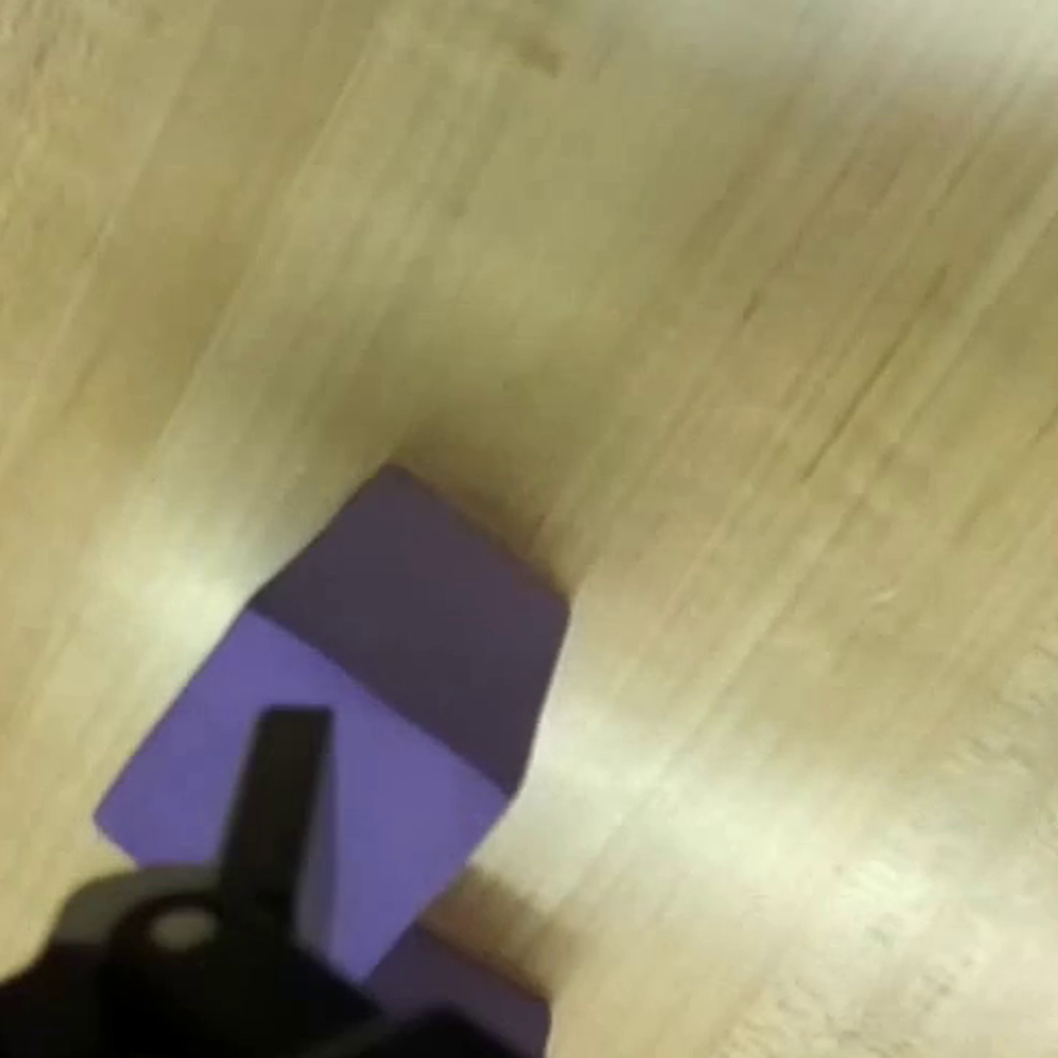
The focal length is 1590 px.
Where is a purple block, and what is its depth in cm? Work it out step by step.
Position in the image: (400, 628)
Edge pixels: (226, 632), (486, 833)
Size in pixels = sqrt((486 - 226)^2 + (833 - 632)^2) = 329 px
True size ≈ 3.7 cm
Depth = focal length * true size / size in pixels = 1590 * 3.7 / 329 = 17.9 cm
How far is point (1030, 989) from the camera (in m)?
0.257
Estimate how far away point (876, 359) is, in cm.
23.5
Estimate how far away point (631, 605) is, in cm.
25.1
